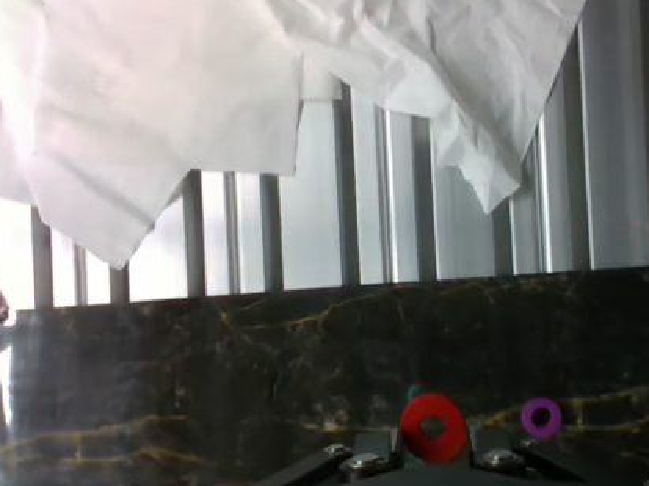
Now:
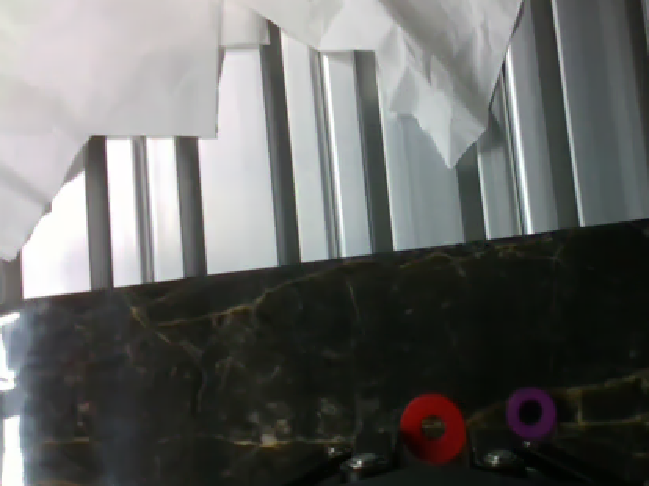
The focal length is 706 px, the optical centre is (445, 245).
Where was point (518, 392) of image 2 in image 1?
[532, 401]
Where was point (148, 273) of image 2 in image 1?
[234, 285]
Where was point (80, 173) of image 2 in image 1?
[179, 198]
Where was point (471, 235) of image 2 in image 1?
[500, 270]
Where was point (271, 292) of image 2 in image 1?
[336, 307]
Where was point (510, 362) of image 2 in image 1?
[526, 376]
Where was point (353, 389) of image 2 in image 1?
[399, 390]
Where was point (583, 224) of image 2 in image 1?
[594, 267]
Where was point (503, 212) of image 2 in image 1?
[529, 251]
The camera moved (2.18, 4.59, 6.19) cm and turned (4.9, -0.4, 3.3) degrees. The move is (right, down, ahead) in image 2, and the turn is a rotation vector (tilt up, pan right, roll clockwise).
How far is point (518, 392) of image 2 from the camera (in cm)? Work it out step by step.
Match in image 1: (532, 401)
Lens distortion: small
With the camera's turn undone = (532, 401) rotated by (-4.9, 0.4, -3.3) degrees = (550, 460)
Disparity in y = 460 − 392 = 68 px
Pixels from centre = 460 − 245 = 215 px
Depth = (focal length × move down − pixels from centre × move ahead) ÷ disparity = (706 × 4.59 − 215 × 6.19) ÷ 68 = (3240.54 − 1330.85) ÷ 68 = 1909.69 ÷ 68 = 28.1 cm
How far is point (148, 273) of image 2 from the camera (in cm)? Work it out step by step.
Match in image 1: (234, 285)
Lens distortion: small
With the camera's turn undone = (234, 285) rotated by (-4.9, 0.4, -3.3) degrees = (242, 358)
Disparity in x = 242 − 148 = 94 px
Pixels from centre = 242 − 445 = -203 px
Depth = (focal length × move right − pixels from centre × move ahead) ÷ disparity = (706 × 2.18 − (-203) × 6.19) ÷ 94 = (1539.08 − (-1256.57)) ÷ 94 = 2795.65 ÷ 94 = 29.7 cm
